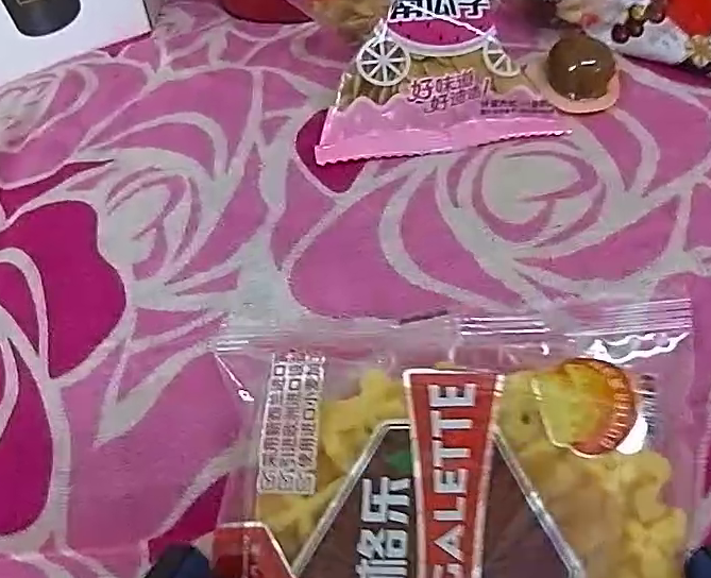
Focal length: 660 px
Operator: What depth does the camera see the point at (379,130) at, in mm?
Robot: Roughly 201 mm
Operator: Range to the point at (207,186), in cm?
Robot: Roughly 20.7 cm
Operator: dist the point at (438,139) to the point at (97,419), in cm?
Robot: Roughly 13.1 cm
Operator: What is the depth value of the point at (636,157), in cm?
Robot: Roughly 19.1 cm
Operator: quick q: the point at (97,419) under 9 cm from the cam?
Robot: No
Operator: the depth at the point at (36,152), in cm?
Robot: Roughly 23.9 cm
